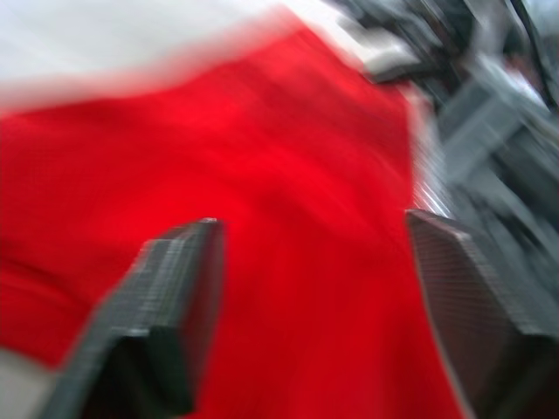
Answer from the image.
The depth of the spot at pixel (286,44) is 14.7 in.
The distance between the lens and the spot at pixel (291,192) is 7.9 in.
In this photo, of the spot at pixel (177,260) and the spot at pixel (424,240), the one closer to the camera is the spot at pixel (177,260).
